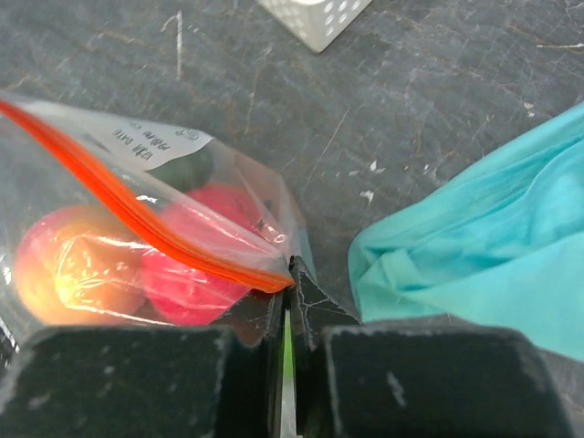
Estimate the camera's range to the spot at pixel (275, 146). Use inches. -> About 12.4 inches.
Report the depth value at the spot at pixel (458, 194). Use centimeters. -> About 27.2 centimeters.
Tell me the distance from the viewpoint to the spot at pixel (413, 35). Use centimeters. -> About 30.0 centimeters.
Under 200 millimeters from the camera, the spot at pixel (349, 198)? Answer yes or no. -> No.
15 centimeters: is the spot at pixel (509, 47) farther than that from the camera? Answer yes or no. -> Yes.
